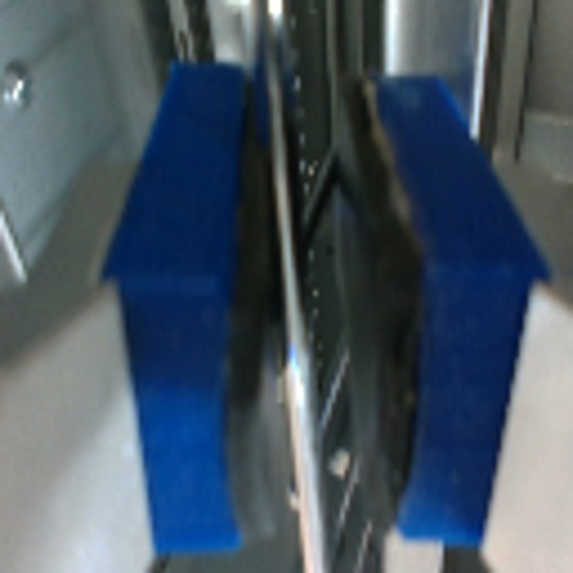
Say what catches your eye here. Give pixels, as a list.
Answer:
- handle [288, 270]

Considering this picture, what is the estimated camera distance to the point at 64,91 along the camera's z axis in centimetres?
13.1

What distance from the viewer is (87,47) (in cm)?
13.7

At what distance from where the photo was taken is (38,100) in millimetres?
125

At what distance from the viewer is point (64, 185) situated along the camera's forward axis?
13.3 centimetres

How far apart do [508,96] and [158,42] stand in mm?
174

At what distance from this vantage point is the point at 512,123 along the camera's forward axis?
0.265m

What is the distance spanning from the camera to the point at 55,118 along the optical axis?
5.10 inches

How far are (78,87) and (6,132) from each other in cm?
2.2

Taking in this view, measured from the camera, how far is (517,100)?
0.855 ft

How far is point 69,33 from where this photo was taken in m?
0.132

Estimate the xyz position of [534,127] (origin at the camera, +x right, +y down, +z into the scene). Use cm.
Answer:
(11.6, -5.5, 26.2)

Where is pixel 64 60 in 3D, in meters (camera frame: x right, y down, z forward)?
(-0.052, -0.040, 0.131)
